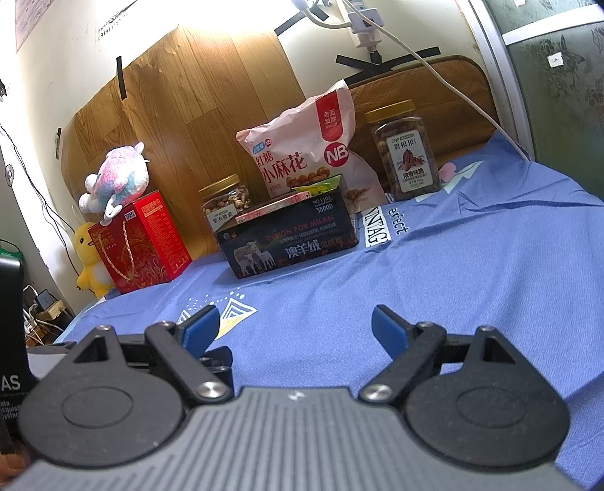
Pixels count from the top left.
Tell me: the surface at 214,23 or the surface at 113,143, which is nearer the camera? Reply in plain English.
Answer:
The surface at 214,23, it seems.
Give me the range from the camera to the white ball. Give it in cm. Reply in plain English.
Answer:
This image doesn't seem to have a white ball in it.
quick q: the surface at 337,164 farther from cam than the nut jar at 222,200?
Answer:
Nope
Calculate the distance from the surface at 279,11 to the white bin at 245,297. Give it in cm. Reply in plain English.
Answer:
The camera can't see the white bin from here.
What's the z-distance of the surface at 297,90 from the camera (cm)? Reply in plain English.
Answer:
50.9 cm from the camera.
